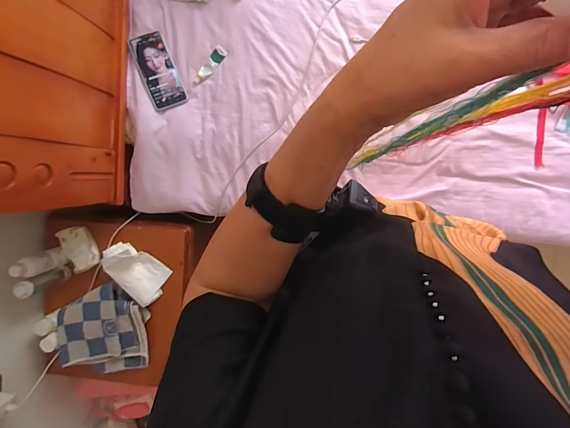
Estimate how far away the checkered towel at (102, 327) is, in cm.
80.8
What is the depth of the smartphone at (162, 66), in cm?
73.3
